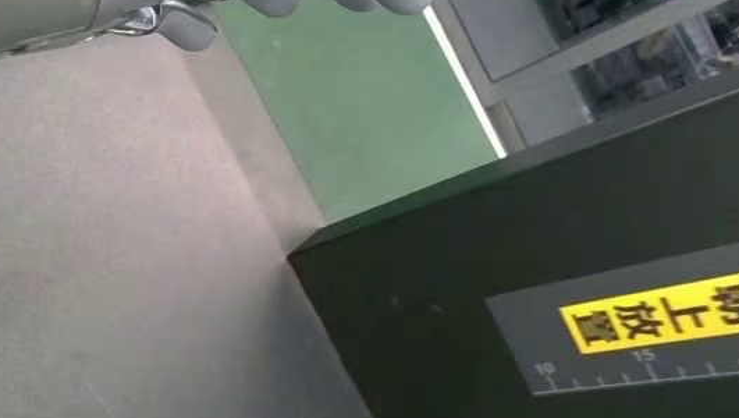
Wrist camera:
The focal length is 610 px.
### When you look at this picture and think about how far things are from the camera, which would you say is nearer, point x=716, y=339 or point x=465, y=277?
Point x=716, y=339 is closer.

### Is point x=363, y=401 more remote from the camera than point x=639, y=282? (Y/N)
Y

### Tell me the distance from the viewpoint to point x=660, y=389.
That's 249 mm.

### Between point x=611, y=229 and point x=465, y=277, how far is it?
Approximately 63 mm.

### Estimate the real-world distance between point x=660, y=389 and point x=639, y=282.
Estimated: 45 mm.

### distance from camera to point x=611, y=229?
Depth: 234 mm.

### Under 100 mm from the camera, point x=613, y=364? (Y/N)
N

